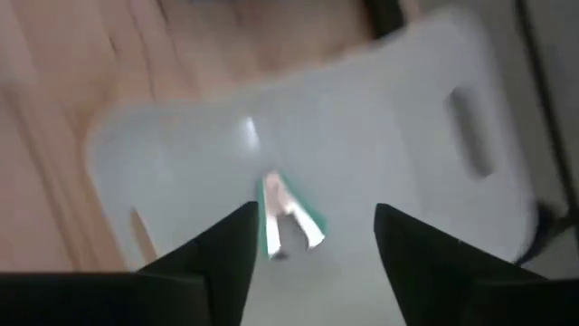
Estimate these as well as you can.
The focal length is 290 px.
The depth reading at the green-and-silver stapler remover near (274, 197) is 20 cm.
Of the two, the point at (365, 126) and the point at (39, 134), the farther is the point at (365, 126).
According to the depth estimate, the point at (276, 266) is 20 cm from the camera.
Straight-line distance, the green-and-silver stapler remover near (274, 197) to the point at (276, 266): 5 cm.
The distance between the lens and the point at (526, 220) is 16 cm.
